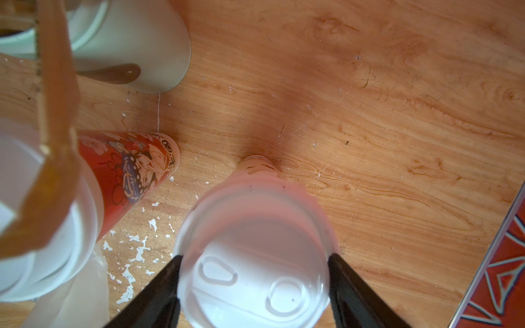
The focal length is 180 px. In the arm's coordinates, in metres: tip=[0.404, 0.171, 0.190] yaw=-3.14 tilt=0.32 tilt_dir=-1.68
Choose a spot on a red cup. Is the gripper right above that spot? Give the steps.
Red cup: at (132, 161)
Where the gripper would land: (258, 264)
Error right in the image ≈ -0.100 m
Error up in the image ≈ 0.041 m
Image right, in the arm's axes = (cos(yaw), sin(yaw)) = (cos(-3.14), sin(-3.14)) = (-1.000, -0.002)
Image up, in the arm's axes = (-sin(yaw), cos(yaw)) = (0.002, -1.000)
Move = error right × image right + error up × image up = -0.100 × (-1.000, -0.002) + 0.041 × (0.002, -1.000) = (0.100, -0.041) m
Target = tip + move = (0.404, 0.171) + (0.100, -0.041) = (0.504, 0.130) m
Length of the move = √(0.100² + (-0.041)²) = 0.108 m
Lined up (within 0.02 m)? 0.108 ≥ 0.02, so no
